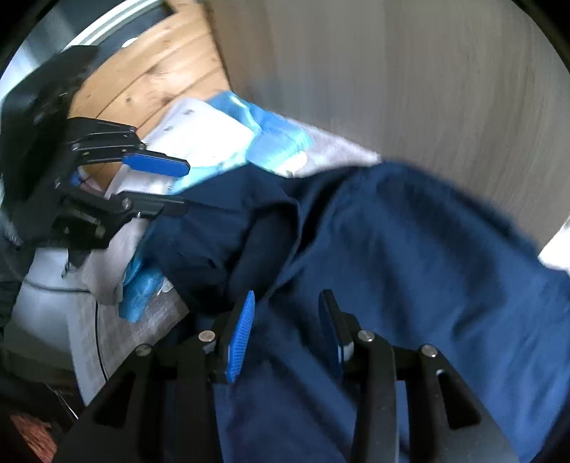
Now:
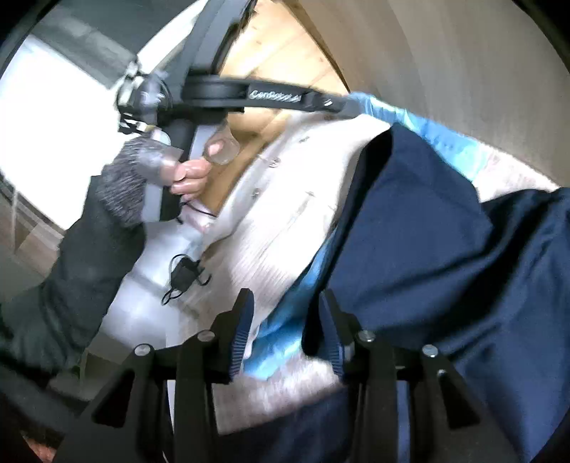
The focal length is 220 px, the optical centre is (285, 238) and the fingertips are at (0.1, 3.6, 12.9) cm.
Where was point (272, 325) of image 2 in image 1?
[132, 272]
